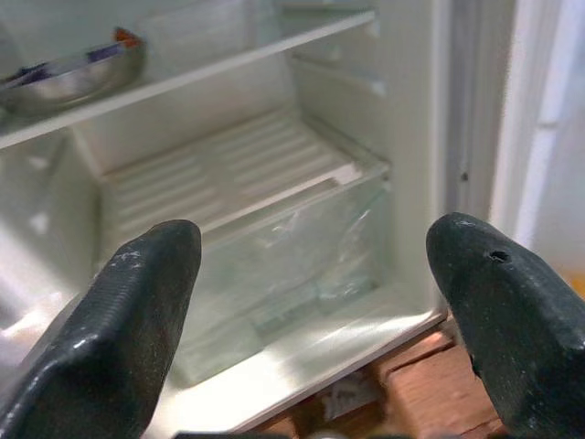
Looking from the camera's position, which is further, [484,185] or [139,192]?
[139,192]

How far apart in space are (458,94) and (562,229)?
0.16 m

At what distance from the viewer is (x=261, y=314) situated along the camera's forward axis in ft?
1.77

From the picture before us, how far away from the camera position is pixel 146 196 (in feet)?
1.67

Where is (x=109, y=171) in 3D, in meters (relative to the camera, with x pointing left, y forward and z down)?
(0.295, 0.592, -0.077)

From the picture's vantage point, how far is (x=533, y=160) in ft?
0.86

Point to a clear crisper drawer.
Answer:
(273, 266)

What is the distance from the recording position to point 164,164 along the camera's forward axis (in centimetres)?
57.2

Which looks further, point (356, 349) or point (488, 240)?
point (356, 349)

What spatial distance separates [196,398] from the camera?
52.3 centimetres

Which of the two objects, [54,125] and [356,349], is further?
[356,349]

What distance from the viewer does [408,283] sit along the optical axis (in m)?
0.58

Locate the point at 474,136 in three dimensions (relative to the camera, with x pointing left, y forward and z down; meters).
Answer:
(-0.165, 0.338, -0.076)

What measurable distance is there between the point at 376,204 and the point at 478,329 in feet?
1.45

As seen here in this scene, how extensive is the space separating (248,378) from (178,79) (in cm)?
40.9

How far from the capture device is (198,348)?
1.702ft

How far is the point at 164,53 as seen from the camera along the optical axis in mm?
347

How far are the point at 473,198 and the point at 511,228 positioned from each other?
77 mm
